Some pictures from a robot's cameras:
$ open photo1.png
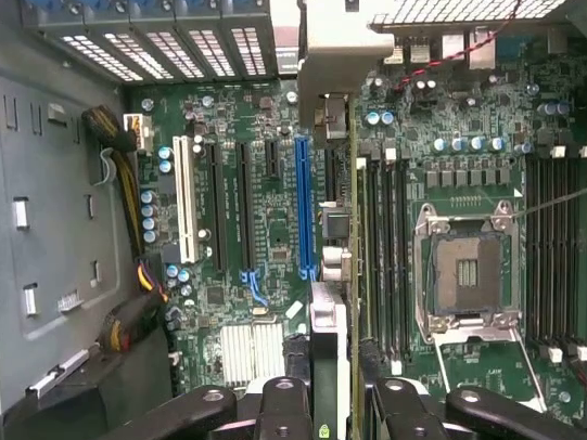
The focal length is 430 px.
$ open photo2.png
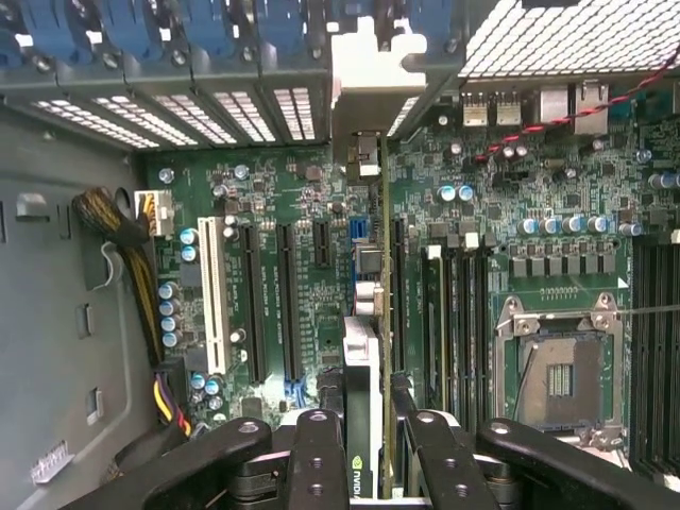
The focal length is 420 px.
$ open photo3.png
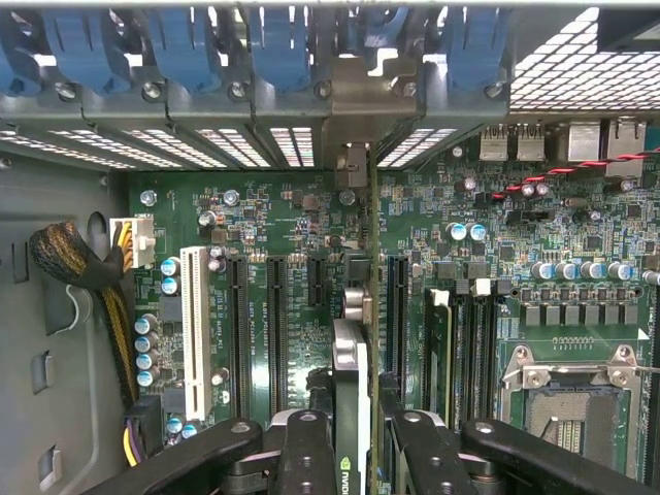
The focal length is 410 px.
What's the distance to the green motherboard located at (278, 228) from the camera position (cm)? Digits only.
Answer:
20.6
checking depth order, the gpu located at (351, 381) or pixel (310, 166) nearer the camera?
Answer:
gpu located at (351, 381)
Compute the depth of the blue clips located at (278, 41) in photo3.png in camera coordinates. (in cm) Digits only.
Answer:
8.1
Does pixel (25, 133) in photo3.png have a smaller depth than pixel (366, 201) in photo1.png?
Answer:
Yep
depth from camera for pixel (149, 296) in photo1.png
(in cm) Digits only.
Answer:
24.8
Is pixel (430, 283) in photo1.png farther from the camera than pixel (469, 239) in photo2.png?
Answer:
Yep
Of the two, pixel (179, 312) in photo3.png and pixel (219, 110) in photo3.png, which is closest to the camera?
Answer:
pixel (219, 110) in photo3.png
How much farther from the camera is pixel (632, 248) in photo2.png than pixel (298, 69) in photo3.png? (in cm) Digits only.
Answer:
15.4
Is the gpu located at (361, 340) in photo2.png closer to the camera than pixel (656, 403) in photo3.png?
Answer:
Yep
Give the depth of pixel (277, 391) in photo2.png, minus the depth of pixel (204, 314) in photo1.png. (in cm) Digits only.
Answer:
-6.5
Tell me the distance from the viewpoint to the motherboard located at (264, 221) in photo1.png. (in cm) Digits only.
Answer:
30.2
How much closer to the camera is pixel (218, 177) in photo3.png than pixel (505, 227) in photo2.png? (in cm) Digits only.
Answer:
3.4
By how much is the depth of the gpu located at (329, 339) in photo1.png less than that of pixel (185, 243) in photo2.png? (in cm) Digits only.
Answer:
9.6
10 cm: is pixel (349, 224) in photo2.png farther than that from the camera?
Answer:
Yep
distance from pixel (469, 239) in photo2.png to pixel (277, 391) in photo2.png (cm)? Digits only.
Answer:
13.7
